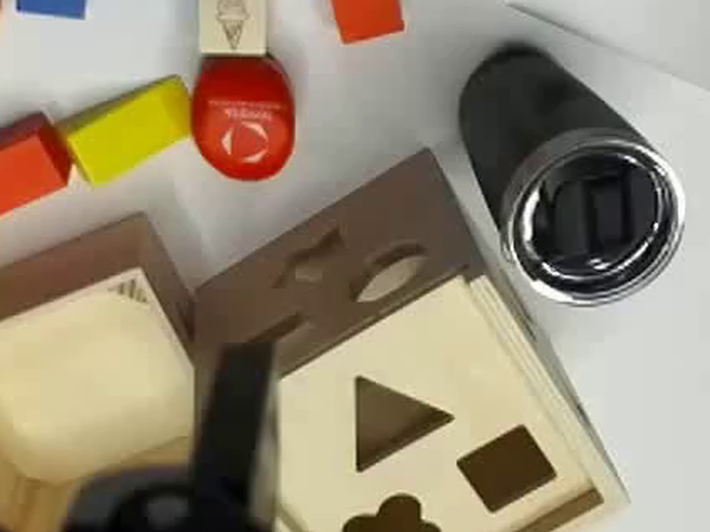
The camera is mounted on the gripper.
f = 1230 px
Is it the open wooden tray seen at (78,385) or the box seen at (445,230) that's closer to the camera?
Answer: box
Where along the depth axis is the surface at (36,83), counting from the camera? Give it in metres. Just the number.
Answer: 0.573
At what distance from the camera does the surface at (338,353) appear? Give it in metres. Just the number.
Answer: 0.504
Compare the surface at (689,128) with the surface at (709,470): which one is closer to the camera?
Answer: surface at (689,128)
Report the depth value at the surface at (5,9). Give it in metres. Just the number.
Answer: 0.556
Tell me the distance between the box seen at (445,230) and the open wooden tray seen at (78,385). Give it in metres. Just the number.
Answer: 0.222
How far is the surface at (5,9) to the surface at (338,353)? Give it in metres. Just the number.
Answer: 0.220
